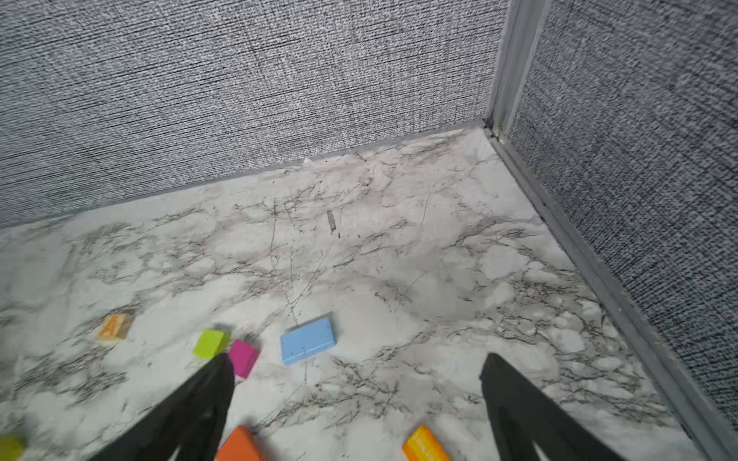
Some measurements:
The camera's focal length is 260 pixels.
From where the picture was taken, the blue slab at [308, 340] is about 29.1 centimeters away.
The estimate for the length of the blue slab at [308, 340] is 5.9 centimeters.
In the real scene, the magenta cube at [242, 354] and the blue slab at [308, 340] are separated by 7.8 centimeters, point to point.
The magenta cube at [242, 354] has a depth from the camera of 29.4 centimeters.
